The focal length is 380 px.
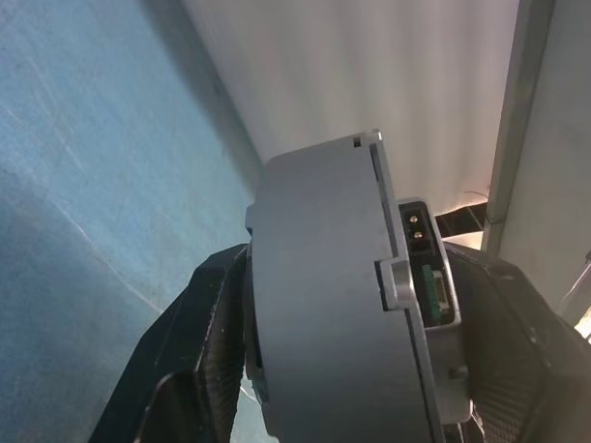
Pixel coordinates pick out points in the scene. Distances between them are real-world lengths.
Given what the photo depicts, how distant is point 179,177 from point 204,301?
232 millimetres

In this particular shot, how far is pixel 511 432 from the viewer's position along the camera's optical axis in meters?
0.064

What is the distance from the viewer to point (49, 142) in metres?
0.159

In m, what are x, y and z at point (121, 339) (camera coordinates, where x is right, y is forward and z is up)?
(-0.072, 0.157, -0.049)

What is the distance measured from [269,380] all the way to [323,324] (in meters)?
0.015

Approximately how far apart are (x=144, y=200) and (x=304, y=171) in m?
0.159

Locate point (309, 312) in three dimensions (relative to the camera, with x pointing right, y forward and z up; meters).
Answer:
(0.003, 0.072, -0.017)

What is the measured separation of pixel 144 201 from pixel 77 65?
80 mm

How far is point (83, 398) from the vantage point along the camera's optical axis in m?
0.126

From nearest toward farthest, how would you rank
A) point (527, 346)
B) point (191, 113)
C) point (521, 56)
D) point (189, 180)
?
point (527, 346)
point (189, 180)
point (191, 113)
point (521, 56)

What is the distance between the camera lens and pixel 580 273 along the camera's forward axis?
1.499 feet

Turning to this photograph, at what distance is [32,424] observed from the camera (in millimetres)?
106

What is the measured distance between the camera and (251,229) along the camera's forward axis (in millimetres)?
85

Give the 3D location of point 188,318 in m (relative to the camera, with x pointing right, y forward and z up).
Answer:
(-0.020, 0.072, -0.018)

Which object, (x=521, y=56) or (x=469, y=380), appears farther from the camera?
(x=521, y=56)

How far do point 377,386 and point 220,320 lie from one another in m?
0.032

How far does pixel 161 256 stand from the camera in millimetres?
219

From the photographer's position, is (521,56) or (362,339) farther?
(521,56)

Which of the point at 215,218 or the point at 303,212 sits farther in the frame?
the point at 215,218

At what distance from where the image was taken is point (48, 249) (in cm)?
13.7

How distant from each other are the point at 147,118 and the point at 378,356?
0.255m

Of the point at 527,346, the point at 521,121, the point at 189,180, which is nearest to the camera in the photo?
the point at 527,346

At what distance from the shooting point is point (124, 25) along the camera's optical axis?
0.281m
